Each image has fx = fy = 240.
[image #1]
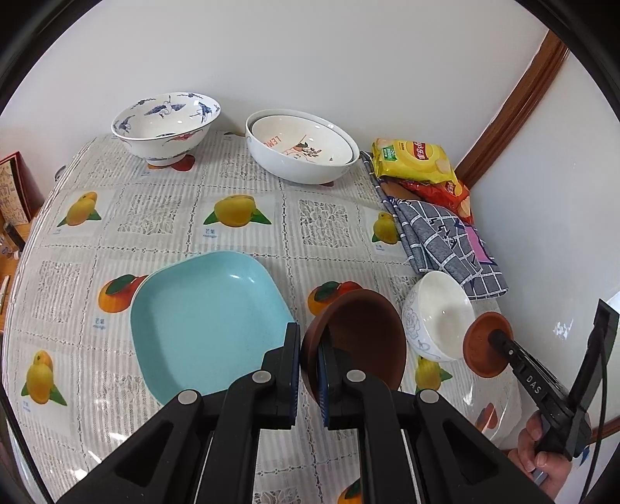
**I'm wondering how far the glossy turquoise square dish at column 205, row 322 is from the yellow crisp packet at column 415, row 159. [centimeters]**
Around 46.8 centimetres.

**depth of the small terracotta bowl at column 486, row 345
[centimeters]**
Around 19.9 centimetres.

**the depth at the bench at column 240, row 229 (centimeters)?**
Around 29.4 centimetres.

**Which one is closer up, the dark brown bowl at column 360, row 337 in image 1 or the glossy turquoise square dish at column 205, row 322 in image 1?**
The dark brown bowl.

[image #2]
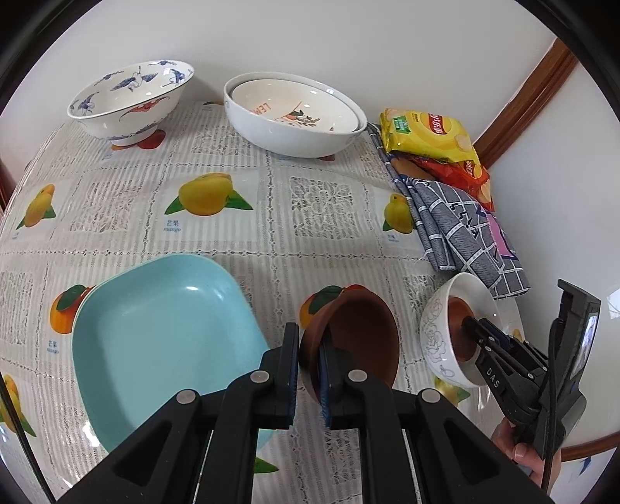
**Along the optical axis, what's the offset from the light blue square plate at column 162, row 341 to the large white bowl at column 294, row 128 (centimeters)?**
Around 6.2 centimetres.

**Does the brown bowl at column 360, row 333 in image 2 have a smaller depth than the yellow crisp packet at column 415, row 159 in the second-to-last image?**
Yes.

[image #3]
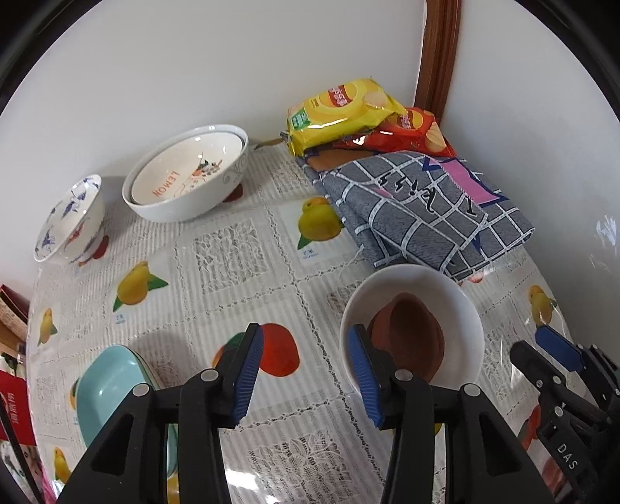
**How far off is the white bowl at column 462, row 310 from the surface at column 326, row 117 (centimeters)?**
Around 30.4 centimetres.

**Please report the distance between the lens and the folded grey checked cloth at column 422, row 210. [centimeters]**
Around 25.3 centimetres.

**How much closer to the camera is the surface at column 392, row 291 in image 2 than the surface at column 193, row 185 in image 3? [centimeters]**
7.6 centimetres.

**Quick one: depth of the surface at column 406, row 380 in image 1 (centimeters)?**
Around 26.0 centimetres.

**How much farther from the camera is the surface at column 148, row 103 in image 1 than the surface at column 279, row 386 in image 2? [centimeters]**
19.9 centimetres.

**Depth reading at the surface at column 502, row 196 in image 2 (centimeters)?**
Around 45.4 centimetres.

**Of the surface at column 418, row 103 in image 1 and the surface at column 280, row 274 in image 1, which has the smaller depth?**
The surface at column 280, row 274 in image 1.

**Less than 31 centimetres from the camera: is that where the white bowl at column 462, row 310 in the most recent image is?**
Yes.

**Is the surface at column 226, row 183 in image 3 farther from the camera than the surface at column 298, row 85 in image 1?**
No.

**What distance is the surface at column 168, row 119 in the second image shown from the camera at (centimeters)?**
Around 26.2 centimetres.

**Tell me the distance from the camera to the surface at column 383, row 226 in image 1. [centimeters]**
Around 38.5 centimetres.

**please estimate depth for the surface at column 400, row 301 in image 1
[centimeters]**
Around 32.1 centimetres.

